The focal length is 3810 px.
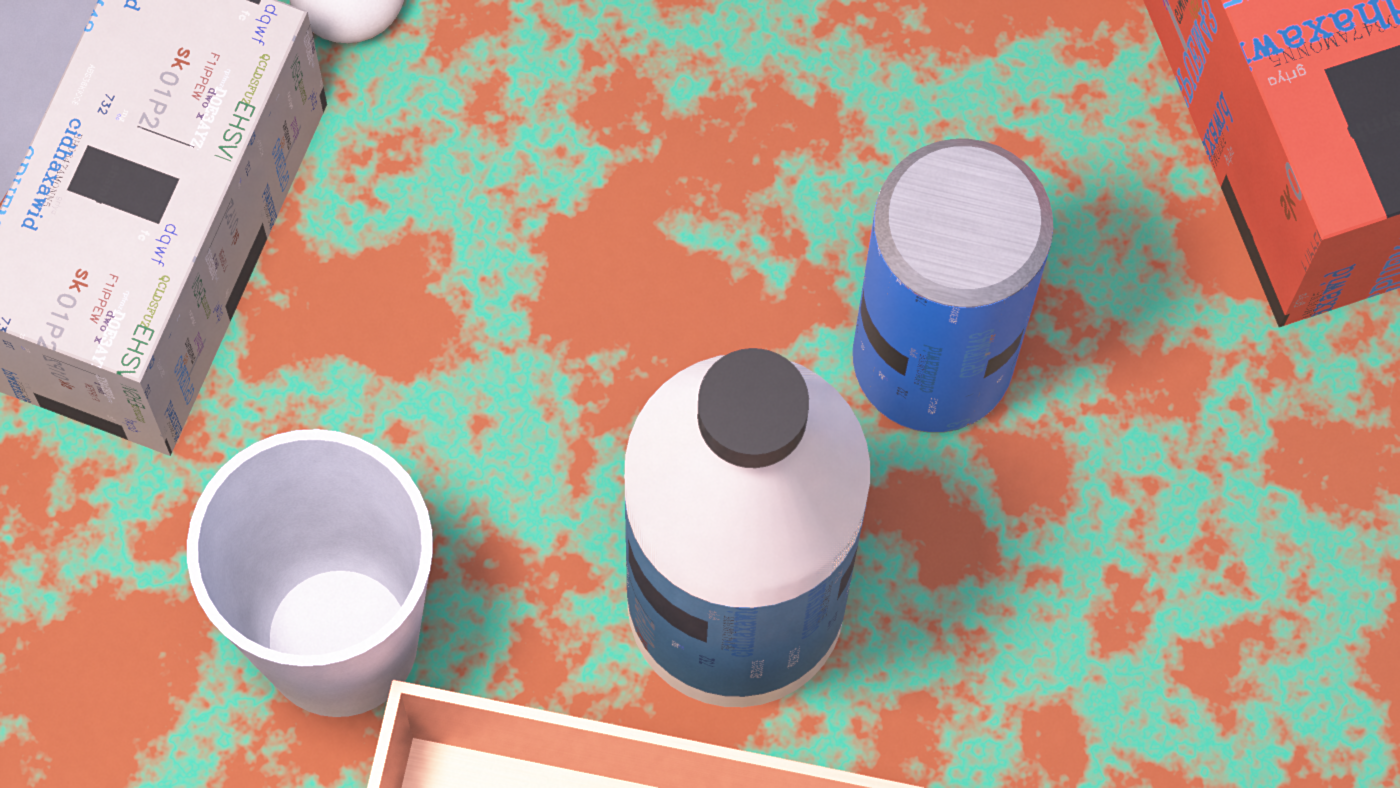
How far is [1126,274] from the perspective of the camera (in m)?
1.26

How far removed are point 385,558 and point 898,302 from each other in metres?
0.18

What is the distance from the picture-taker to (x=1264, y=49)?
3.913 ft

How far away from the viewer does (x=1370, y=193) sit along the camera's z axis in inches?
46.39

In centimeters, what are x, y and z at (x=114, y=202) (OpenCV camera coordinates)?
(-18.1, -5.9, 117.9)

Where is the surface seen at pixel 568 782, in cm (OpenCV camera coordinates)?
(-4.2, 12.3, 120.3)

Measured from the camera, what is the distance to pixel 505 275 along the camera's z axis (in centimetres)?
125.8

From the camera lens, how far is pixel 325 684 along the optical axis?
114.0cm

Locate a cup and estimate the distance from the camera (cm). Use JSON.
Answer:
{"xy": [315, 566], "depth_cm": 121.5}

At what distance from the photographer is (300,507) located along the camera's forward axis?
1.17 meters

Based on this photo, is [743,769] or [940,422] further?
[940,422]

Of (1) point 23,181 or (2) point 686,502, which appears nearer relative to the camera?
(2) point 686,502

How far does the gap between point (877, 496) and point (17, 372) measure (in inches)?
10.96

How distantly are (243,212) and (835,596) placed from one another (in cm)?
23.4

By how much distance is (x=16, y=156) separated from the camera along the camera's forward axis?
1971 millimetres

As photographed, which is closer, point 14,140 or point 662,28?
point 662,28

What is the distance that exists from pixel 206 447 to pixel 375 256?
8.5 centimetres

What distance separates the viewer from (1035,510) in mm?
1236
